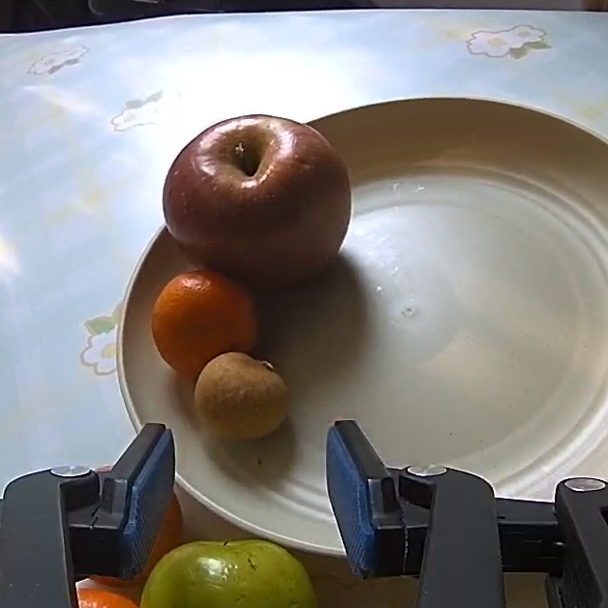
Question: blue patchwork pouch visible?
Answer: no

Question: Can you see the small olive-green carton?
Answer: no

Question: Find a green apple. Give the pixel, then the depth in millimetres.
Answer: [228, 591], 151 millimeters

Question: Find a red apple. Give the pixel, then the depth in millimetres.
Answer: [258, 198], 233 millimeters

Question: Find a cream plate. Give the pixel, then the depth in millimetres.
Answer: [524, 271], 241 millimeters

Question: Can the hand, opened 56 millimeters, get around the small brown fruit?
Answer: yes

